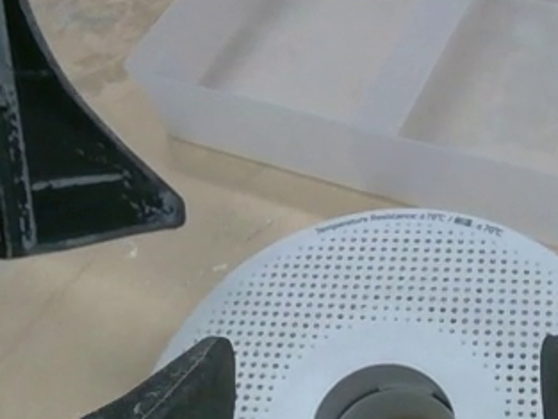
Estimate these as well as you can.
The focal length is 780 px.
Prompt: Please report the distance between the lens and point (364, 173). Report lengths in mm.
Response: ~412 millimetres

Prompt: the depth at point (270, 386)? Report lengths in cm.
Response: ~30.3 centimetres

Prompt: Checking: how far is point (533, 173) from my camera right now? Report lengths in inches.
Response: ~13.2 inches

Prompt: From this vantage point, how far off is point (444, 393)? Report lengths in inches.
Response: ~11.0 inches

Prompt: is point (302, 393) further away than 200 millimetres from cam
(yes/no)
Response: Yes

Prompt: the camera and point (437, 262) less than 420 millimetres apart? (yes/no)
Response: Yes

